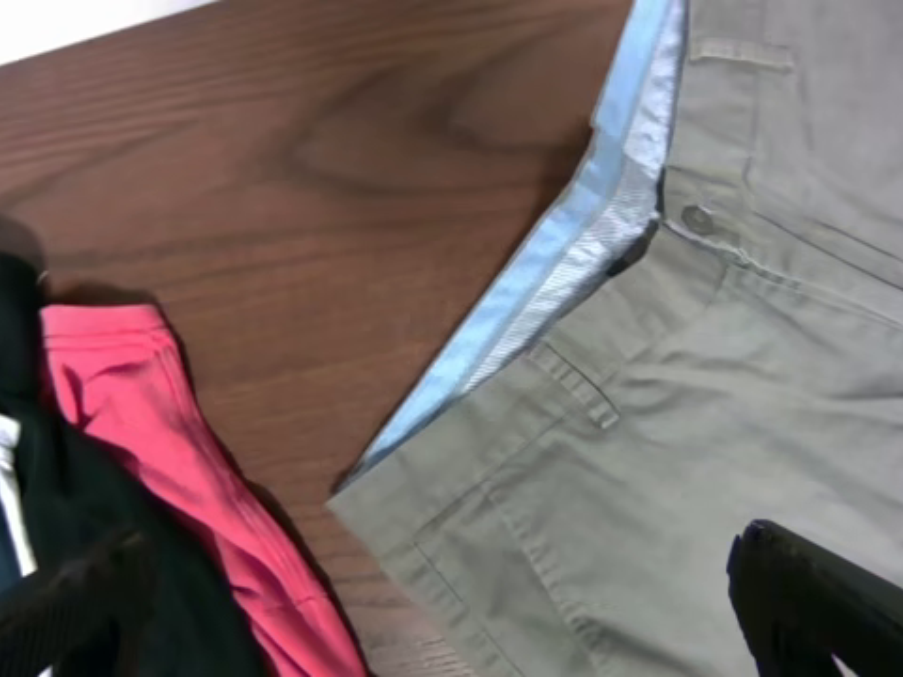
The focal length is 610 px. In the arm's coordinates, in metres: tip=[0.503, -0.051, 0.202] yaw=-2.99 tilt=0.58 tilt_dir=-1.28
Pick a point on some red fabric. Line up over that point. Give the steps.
Red fabric: at (121, 382)
Going straight down, the gripper lands at: (482, 457)
Error right in the picture ≈ -0.183 m
Error up in the picture ≈ 0.036 m
Picture right, in the arm's axes = (cos(yaw), sin(yaw)) = (cos(-2.99), sin(-2.99)) = (-0.989, -0.151)
Picture up, in the arm's axes = (-sin(yaw), cos(yaw)) = (0.151, -0.989)
Move = error right · picture right + error up · picture up = -0.183 · (-0.989, -0.151) + 0.036 · (0.151, -0.989) = (0.186, -0.008) m
Goal = tip + move = (0.503, -0.051) + (0.186, -0.008) = (0.689, -0.059) m
Length of the move = √(0.186² + (-0.008)²) = 0.186 m
Lined up before moving (within 0.02 m)? 0.186 ≥ 0.02, so no
